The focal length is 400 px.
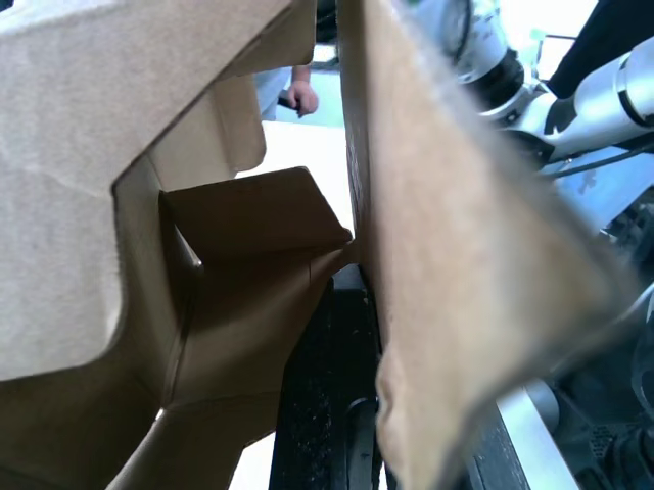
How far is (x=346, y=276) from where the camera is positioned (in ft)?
0.29

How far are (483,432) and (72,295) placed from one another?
0.06 m

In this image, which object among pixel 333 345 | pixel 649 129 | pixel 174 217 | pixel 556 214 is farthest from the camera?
pixel 649 129

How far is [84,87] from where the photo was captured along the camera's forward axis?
0.145 ft

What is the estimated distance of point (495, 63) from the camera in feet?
1.08

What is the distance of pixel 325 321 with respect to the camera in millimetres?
72

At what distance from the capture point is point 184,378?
12.9 centimetres

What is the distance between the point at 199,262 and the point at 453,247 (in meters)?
0.14

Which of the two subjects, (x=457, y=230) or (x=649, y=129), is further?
(x=649, y=129)

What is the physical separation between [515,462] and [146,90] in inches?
2.86

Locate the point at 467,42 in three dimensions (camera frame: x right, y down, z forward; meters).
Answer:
(0.109, -0.157, 0.310)

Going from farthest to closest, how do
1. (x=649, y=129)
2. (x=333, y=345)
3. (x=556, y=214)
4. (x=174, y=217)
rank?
(x=649, y=129)
(x=174, y=217)
(x=333, y=345)
(x=556, y=214)

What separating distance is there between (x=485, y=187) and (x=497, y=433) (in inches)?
1.60

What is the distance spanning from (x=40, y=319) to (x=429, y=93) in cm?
5.8

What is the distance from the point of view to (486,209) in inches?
1.62

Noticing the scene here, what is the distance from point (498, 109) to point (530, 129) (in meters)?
0.04

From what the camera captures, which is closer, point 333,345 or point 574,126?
point 333,345

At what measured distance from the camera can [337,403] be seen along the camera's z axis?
60mm

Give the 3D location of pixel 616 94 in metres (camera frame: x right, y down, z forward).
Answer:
(0.219, -0.113, 0.300)

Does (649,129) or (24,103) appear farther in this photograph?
(649,129)

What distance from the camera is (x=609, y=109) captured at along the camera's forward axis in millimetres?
307

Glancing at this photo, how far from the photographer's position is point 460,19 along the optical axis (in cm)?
29.7

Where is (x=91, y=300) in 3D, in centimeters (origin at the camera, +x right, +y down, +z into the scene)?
(-3.1, 0.8, 5.3)
